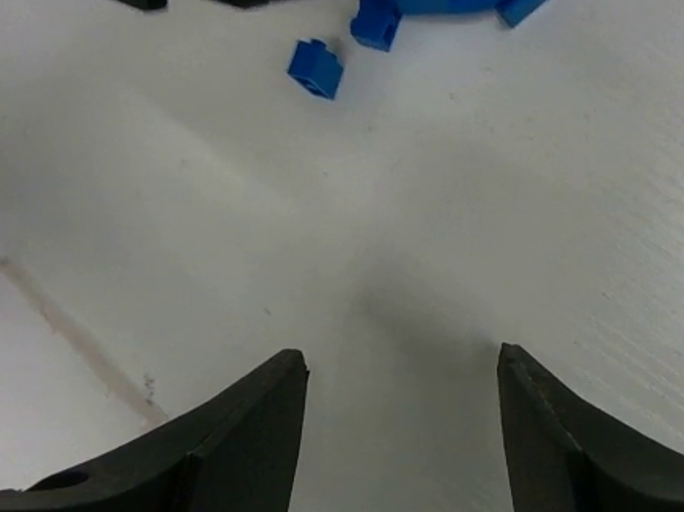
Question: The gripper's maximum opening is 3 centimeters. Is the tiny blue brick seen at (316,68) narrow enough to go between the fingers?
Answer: yes

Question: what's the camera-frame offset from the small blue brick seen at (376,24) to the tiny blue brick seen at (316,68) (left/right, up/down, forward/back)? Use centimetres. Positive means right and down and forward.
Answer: [-1.6, 1.3, -0.2]

